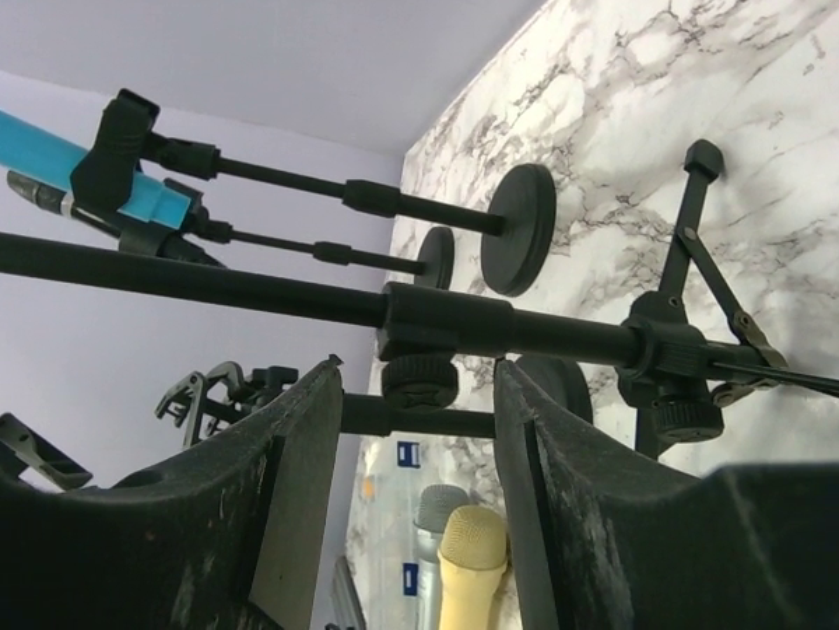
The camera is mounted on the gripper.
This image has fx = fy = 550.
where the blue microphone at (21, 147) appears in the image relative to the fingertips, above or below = above
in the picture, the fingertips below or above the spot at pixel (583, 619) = above
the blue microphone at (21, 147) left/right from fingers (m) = 0.262 to the left
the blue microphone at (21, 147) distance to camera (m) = 0.350
